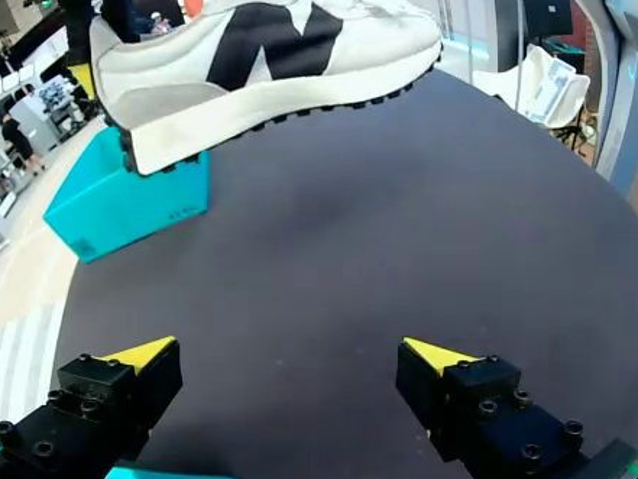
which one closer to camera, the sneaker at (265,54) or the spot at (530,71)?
sneaker at (265,54)
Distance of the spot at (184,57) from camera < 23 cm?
yes
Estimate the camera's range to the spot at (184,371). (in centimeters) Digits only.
30.9
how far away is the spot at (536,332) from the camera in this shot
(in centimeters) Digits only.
25.0
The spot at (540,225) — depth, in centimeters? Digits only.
32.9
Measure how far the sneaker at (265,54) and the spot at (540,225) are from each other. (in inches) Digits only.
14.9
